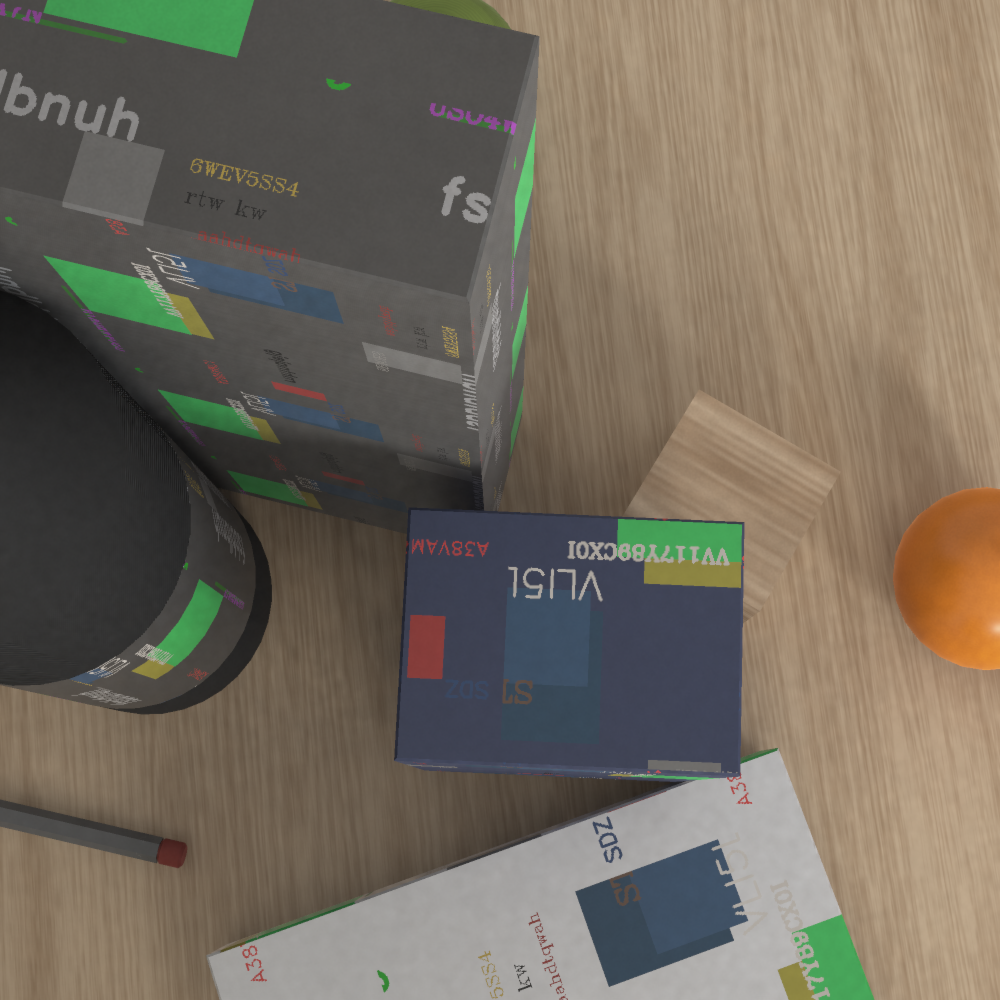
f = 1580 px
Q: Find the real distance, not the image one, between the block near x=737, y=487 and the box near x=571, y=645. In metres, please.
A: 0.141
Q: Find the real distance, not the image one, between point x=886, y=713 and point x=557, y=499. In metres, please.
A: 0.144
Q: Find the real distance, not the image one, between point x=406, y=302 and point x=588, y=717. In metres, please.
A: 0.155
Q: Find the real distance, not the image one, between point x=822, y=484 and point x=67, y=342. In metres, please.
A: 0.275
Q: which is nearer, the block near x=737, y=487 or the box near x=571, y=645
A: box
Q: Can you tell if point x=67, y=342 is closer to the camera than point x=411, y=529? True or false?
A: True
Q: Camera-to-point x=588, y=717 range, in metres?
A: 0.414
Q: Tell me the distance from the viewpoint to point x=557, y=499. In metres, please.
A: 0.593
